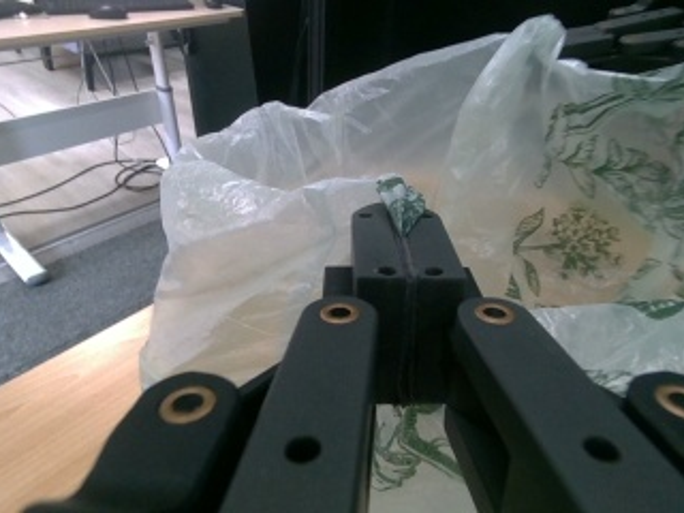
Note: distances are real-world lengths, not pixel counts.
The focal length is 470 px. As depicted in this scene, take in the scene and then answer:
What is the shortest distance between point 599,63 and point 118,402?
48.4 centimetres

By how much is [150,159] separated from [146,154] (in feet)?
0.180

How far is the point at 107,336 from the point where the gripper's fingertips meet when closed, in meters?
0.512

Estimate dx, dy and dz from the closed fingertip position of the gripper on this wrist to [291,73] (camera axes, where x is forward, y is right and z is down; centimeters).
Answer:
(174.2, -20.7, -72.1)

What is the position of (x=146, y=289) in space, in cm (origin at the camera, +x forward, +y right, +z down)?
(153.1, -63.2, 10.7)

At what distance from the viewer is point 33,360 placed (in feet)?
4.212

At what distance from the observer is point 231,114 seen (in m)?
2.028

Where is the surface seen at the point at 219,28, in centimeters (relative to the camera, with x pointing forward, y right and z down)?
(181.7, -47.5, -88.4)

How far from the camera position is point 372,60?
163.6 centimetres

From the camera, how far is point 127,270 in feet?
5.270

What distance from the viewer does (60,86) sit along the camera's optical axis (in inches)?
117.92

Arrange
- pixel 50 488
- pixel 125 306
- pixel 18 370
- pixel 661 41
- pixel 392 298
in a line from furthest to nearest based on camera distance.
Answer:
pixel 125 306, pixel 18 370, pixel 50 488, pixel 661 41, pixel 392 298

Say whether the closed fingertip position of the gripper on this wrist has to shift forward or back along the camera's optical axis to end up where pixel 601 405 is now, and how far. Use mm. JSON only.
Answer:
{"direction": "back", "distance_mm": 49}

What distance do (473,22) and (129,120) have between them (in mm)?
1368

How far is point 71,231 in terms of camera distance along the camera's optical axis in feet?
5.807

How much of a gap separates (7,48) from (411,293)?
1.452 metres

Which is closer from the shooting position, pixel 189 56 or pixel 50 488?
pixel 50 488

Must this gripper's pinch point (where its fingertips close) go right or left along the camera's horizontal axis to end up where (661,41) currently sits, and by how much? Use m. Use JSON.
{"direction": "right", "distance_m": 0.137}

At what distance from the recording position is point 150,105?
6.410 feet

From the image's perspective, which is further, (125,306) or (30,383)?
(125,306)

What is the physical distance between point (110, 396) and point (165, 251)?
4.295 feet

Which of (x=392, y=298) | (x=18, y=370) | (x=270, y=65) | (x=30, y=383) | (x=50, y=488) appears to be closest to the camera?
(x=392, y=298)

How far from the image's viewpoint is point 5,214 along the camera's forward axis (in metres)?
1.850

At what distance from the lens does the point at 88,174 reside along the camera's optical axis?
7.022ft

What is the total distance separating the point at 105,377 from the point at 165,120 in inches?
68.82

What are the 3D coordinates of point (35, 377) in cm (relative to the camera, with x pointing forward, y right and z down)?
(48.5, -31.2, 12.3)

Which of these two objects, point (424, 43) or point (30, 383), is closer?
point (30, 383)
